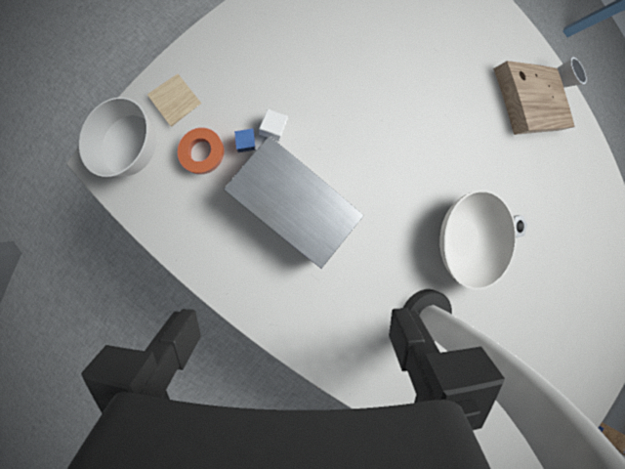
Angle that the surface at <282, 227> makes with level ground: 0 deg
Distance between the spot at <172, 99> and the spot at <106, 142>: 118 mm
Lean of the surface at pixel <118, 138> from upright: 90 deg
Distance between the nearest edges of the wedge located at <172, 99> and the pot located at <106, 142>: 20 mm
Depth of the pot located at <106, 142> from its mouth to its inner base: 54 mm
